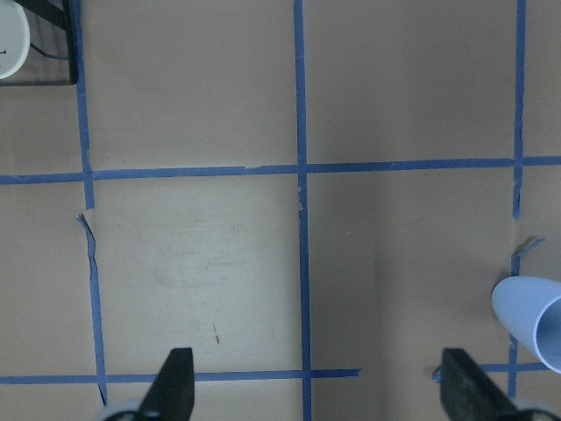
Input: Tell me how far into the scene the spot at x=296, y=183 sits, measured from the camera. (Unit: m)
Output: Roughly 0.454 meters from the viewpoint.
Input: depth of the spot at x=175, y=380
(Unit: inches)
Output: About 4.9 inches.
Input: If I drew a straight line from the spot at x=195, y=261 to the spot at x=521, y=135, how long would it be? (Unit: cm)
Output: roughly 38.9 centimeters
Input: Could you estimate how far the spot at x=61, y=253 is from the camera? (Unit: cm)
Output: The spot at x=61, y=253 sits about 46.3 centimeters away.
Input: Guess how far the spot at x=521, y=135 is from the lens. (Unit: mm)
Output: Its depth is about 448 millimeters.
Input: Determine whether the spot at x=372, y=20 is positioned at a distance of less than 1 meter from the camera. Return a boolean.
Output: True
